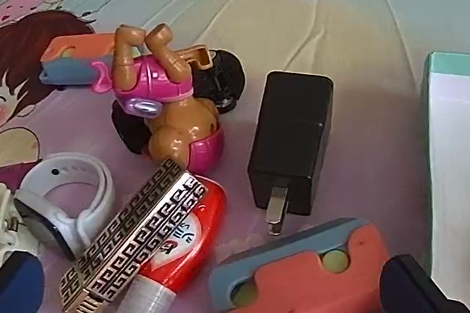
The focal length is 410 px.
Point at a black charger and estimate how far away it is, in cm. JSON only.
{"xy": [291, 141], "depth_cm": 15.9}
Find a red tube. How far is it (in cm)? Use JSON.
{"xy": [178, 252], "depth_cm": 16.1}
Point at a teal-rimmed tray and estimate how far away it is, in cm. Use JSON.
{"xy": [432, 146], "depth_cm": 14.7}
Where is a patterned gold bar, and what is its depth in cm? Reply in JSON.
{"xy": [129, 242], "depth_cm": 15.2}
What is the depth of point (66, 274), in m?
0.163
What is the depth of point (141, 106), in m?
0.169
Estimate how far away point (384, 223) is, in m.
0.163
